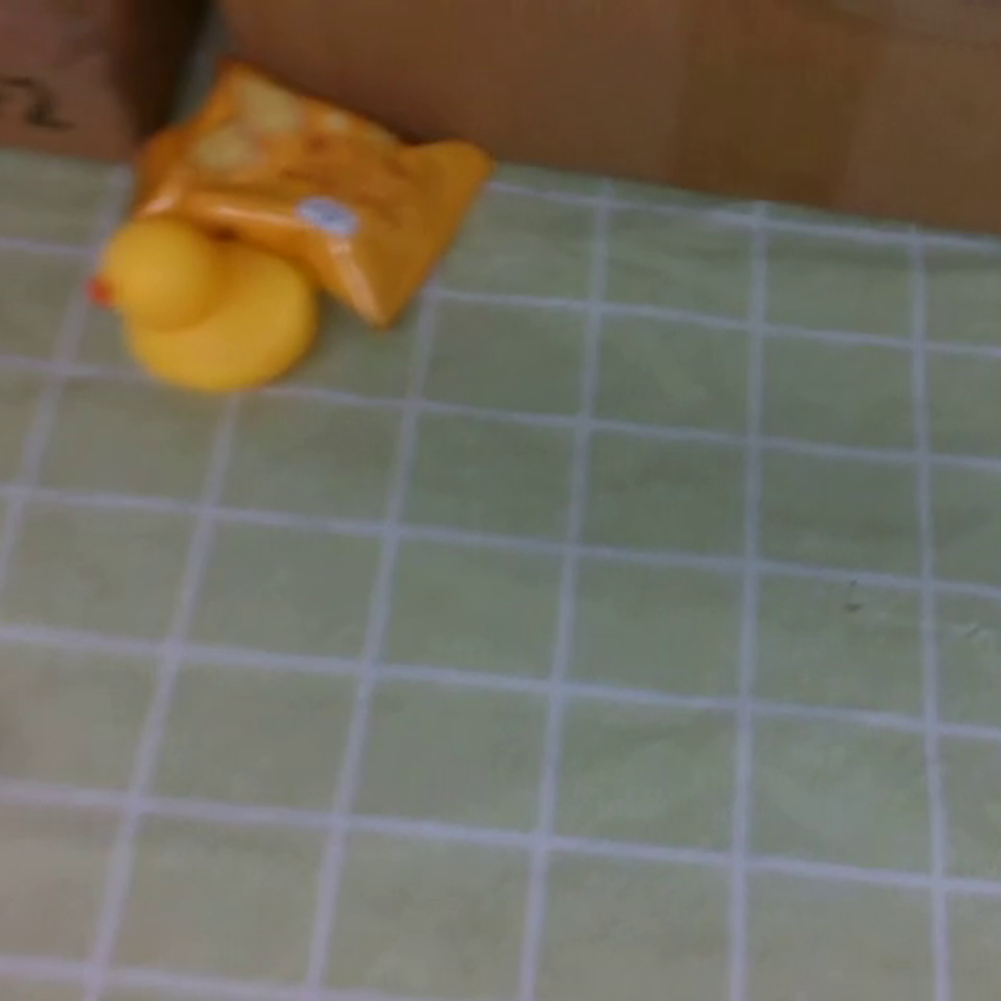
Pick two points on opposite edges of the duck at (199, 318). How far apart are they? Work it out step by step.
Real size: about 4.3 cm
Edges: (175, 384), (228, 241)
Apparent size = sqrt((228 - 175)^2 + (384 - 241)^2) = 153 px
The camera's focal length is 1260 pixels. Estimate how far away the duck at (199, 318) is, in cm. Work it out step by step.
Distance from the camera = focal length * real size / apparent size = 1260 * 4.3 / 153 = 35.4 cm
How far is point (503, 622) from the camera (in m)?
0.337
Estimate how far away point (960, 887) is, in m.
0.318
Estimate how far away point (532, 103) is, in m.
0.377
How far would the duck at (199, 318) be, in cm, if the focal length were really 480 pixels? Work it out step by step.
Distance from the camera = focal length * real size / apparent size = 480 * 4.3 / 153 = 13.5 cm
